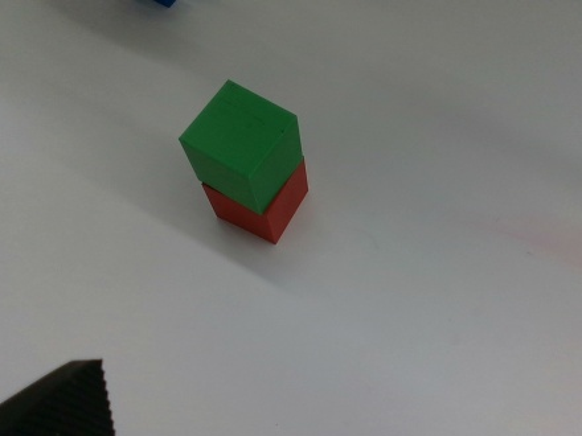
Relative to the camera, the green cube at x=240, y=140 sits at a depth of 13 in.
